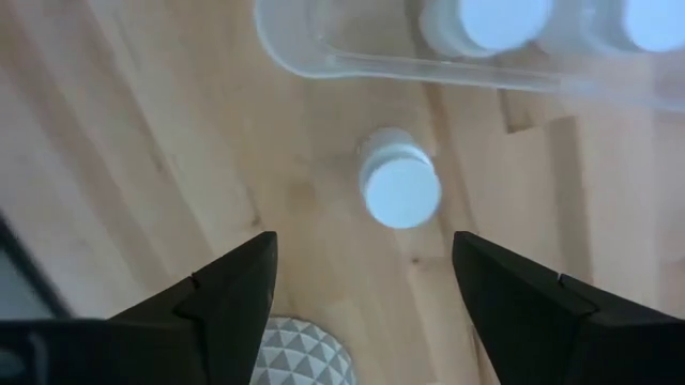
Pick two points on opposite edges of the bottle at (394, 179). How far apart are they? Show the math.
True size ≈ 3.9 cm
Edge pixels: (361, 193), (433, 164)
Size in the image = sqrt((433 - 361)^2 + (193 - 164)^2) = 78 px
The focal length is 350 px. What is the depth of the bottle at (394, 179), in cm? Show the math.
Depth = focal length * true size / size in the image = 350 * 3.9 / 78 = 17.5 cm
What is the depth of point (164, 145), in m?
0.240
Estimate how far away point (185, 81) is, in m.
0.224
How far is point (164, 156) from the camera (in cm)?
24.3
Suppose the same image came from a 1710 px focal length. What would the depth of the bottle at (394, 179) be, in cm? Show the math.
Depth = focal length * true size / size in the image = 1710 * 3.9 / 78 = 85.5 cm
